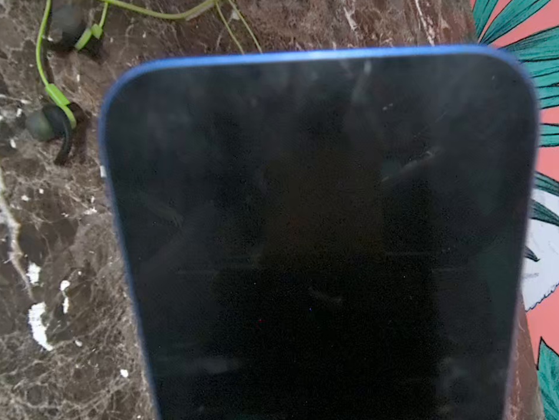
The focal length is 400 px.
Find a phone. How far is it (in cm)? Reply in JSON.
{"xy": [318, 184], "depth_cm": 6.4}
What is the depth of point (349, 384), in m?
0.076
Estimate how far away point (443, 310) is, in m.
0.072
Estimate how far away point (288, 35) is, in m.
0.315
